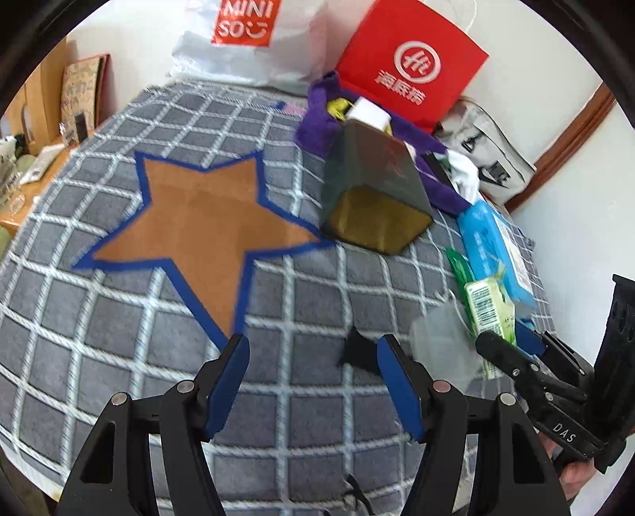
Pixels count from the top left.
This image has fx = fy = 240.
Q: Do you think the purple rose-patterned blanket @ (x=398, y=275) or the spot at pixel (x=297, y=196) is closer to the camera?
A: I can't see the purple rose-patterned blanket here.
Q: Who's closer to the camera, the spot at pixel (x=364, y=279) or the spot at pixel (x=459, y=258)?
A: The spot at pixel (x=364, y=279) is closer to the camera.
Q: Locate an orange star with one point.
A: (x=199, y=218)
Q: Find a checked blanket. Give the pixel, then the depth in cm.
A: (x=119, y=337), 10.4 centimetres
